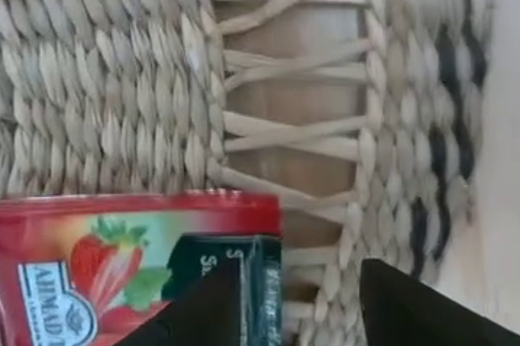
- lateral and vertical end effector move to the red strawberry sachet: 0.05 metres left; 0.00 metres up
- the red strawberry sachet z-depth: 0.12 metres
